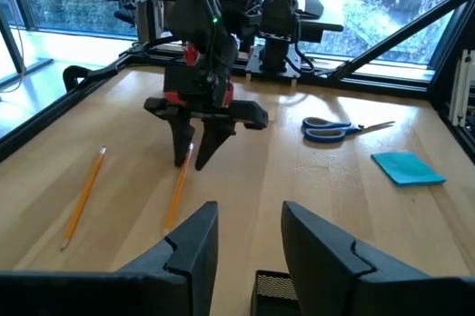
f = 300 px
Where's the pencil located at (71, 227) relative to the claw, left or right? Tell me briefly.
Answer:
From what I can see, left.
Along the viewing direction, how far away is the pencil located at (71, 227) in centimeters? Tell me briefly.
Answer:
The camera is 35.1cm from the pencil located at (71, 227).
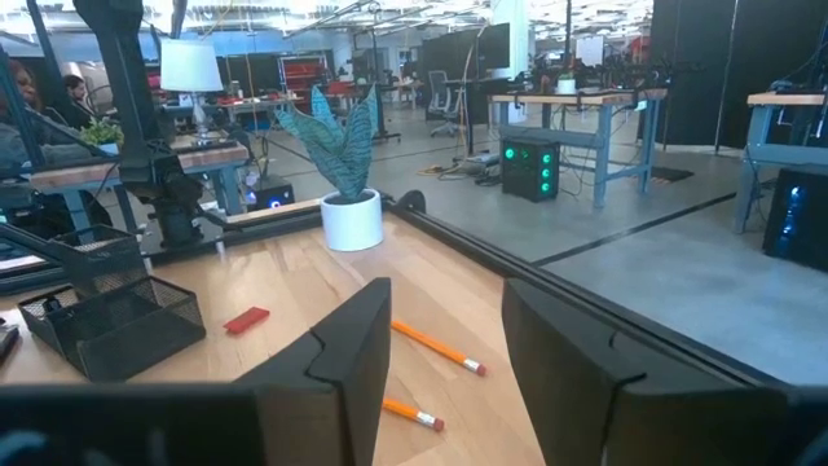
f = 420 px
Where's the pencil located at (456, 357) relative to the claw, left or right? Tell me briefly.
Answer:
From what I can see, right.
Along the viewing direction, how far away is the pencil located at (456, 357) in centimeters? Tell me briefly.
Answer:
The camera is 39.1cm from the pencil located at (456, 357).
